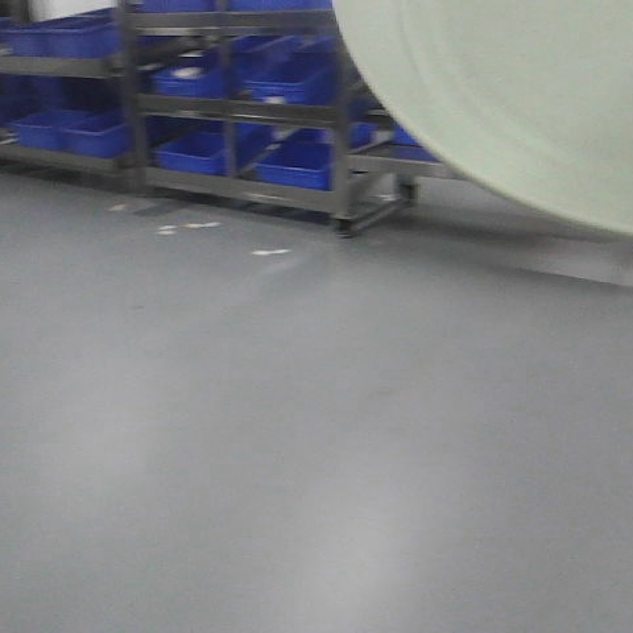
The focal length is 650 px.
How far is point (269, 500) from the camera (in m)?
1.422
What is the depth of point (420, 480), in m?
1.468
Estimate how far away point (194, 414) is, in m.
1.716
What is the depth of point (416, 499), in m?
1.422
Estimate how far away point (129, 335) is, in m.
2.193
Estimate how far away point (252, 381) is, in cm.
189.3
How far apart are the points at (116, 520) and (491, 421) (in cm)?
92.1
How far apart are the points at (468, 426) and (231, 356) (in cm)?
77.3
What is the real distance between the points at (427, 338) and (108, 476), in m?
1.051
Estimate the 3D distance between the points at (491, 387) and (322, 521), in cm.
70.4
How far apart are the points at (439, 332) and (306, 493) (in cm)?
89.8
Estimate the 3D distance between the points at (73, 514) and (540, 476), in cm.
103.4
